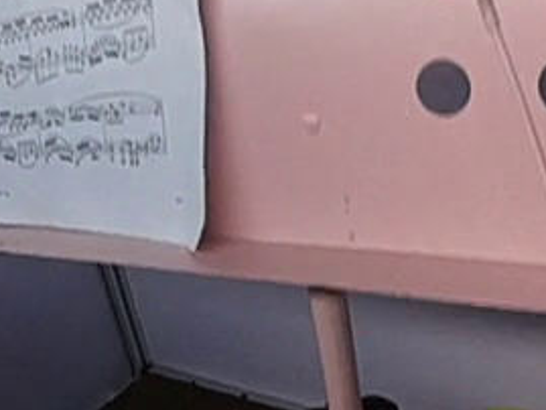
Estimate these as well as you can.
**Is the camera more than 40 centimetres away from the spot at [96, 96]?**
No.

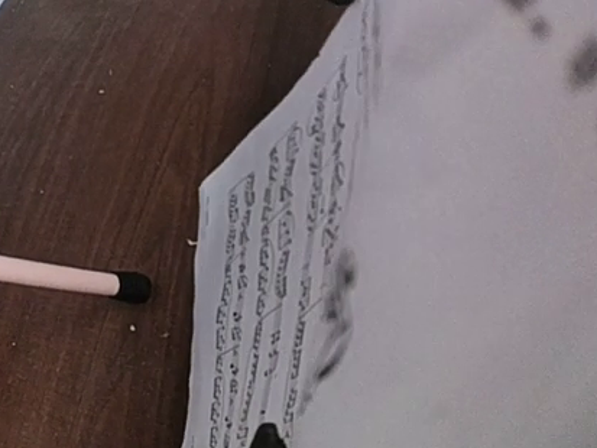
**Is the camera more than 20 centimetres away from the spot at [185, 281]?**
Yes.

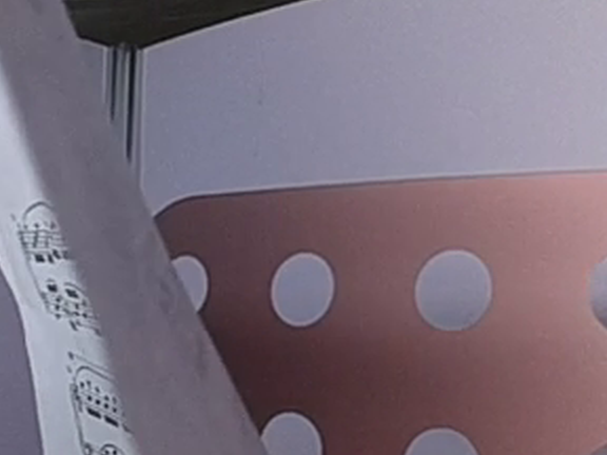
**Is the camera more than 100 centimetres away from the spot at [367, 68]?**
No.

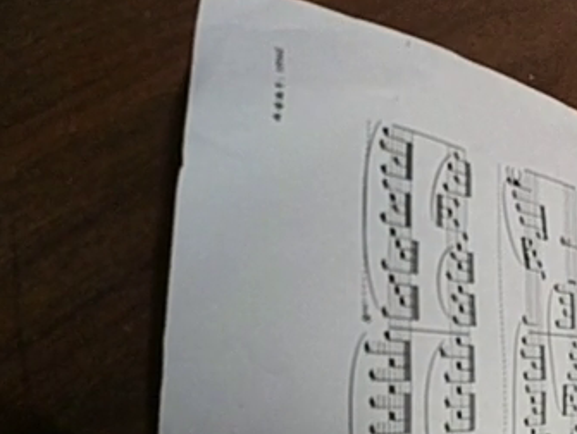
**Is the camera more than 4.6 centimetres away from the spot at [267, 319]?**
Yes.

